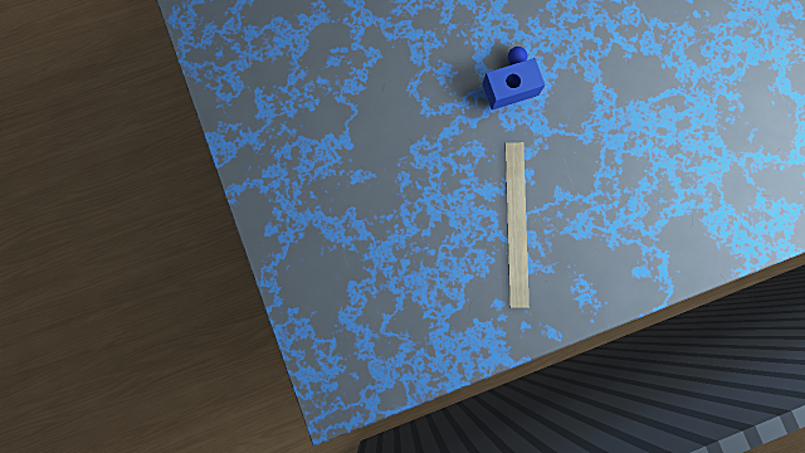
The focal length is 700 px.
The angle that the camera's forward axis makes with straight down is 9°.
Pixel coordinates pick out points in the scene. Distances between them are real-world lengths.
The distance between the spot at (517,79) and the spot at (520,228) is 8.8 inches.
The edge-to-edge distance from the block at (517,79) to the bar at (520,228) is 2.2 inches.
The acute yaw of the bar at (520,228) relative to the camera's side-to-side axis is 90°.
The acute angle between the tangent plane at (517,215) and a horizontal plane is 0°.
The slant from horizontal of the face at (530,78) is 0°.
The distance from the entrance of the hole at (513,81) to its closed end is 1.5 inches.
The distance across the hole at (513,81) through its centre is 0.9 inches.
